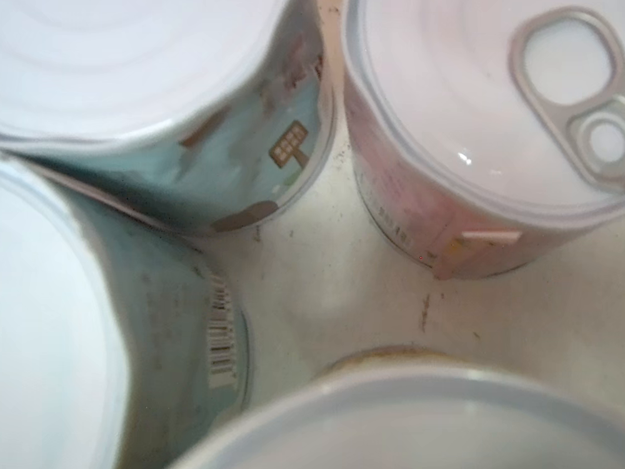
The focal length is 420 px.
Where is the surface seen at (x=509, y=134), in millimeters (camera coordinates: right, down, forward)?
(34, -16, 67)

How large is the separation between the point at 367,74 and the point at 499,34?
0.083 feet

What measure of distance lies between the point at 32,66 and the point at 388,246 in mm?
87

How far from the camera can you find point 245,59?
0.077 m

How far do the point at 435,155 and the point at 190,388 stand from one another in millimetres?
66

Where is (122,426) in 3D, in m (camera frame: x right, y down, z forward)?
(-0.027, 0.027, 0.070)

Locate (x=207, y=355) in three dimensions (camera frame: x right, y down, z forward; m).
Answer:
(-0.022, 0.026, 0.103)

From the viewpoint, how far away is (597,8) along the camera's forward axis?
0.069m

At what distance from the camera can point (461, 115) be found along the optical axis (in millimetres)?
69

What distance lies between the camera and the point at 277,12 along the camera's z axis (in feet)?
0.254

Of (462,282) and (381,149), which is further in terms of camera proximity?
(462,282)

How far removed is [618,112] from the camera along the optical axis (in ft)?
0.211

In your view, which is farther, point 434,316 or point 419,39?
point 434,316

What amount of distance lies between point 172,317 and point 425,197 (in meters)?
0.054

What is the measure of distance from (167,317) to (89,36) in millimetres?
48

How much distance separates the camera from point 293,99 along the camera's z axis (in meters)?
0.095

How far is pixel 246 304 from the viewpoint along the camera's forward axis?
0.423ft

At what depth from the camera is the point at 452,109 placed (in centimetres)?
6.9

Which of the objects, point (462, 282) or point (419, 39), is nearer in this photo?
point (419, 39)

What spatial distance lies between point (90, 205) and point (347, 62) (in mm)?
52

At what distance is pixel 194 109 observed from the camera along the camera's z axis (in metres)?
0.076
